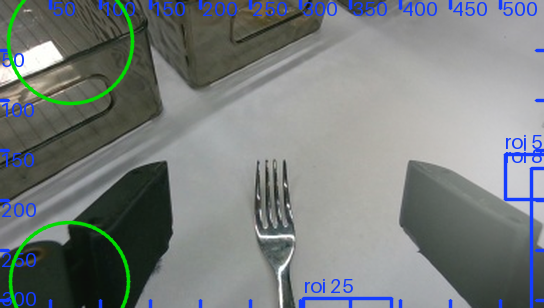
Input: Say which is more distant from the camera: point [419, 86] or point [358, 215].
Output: Point [419, 86].
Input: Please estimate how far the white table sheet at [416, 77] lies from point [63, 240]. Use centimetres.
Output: 30.5cm.
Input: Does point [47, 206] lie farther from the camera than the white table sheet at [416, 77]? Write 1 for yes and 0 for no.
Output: 0
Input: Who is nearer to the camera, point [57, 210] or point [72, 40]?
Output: Point [57, 210].
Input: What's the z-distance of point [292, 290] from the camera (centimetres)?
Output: 17.5cm.
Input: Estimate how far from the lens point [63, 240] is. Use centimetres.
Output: 17.4cm.
